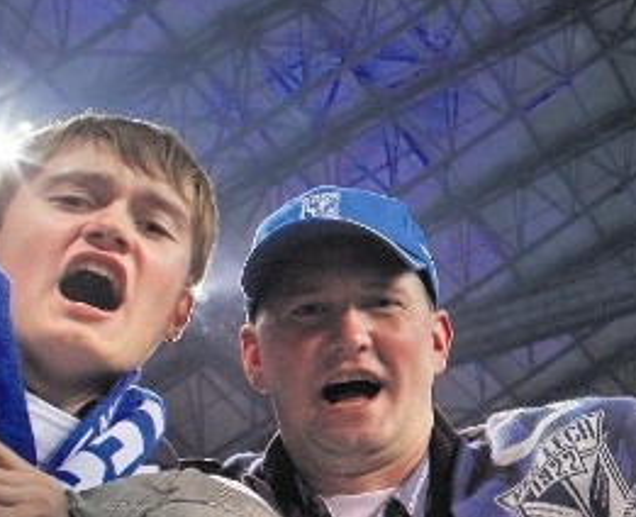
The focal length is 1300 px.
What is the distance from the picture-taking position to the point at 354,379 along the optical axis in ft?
6.18

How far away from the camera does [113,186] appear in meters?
1.86

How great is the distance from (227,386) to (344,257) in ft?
51.7

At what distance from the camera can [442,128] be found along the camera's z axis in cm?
1566

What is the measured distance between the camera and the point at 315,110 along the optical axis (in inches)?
591

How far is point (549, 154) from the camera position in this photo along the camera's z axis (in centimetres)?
1661

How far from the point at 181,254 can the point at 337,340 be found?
26cm

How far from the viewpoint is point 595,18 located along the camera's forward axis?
1533 cm

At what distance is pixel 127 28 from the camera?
44.5ft

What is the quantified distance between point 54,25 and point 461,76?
4.55 meters

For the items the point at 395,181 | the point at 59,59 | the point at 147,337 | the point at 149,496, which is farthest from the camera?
the point at 395,181

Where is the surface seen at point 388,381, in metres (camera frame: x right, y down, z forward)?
(0.10, 0.18, 1.89)

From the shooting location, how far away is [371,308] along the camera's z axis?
1.93m

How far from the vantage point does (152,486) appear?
1357 millimetres

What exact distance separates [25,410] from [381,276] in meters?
0.63

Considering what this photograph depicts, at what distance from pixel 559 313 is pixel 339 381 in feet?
44.7

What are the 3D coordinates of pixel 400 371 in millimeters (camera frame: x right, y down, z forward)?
(122, 166, 1897)

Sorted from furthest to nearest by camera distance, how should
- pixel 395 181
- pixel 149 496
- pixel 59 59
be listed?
pixel 395 181 > pixel 59 59 > pixel 149 496

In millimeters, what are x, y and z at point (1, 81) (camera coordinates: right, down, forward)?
(-3192, -1781, 13555)

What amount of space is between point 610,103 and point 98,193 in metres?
15.4

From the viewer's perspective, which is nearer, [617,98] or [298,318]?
[298,318]

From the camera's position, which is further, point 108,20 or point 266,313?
point 108,20
